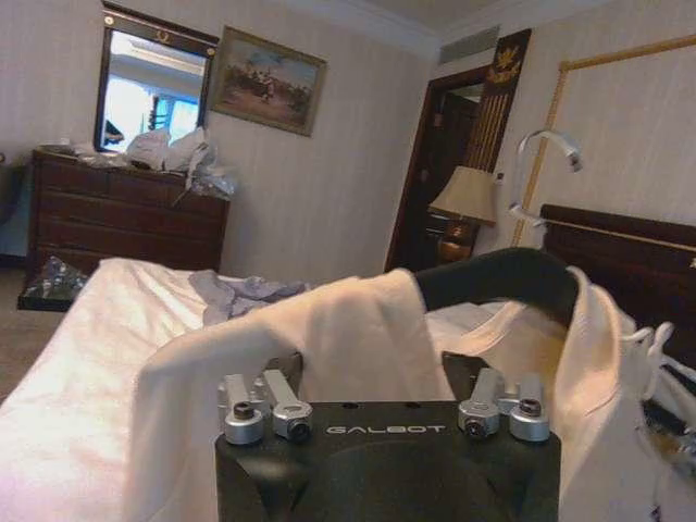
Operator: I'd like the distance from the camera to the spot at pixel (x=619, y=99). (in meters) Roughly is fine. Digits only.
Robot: 2.11
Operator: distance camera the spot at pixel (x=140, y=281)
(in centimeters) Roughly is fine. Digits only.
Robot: 138
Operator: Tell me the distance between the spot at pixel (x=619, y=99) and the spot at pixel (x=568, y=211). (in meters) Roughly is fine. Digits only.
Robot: 0.59
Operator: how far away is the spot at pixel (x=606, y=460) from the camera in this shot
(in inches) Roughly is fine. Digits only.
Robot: 10
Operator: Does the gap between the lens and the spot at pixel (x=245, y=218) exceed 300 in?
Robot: Nope.
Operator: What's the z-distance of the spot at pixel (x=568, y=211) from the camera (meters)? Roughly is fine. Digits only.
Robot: 2.21
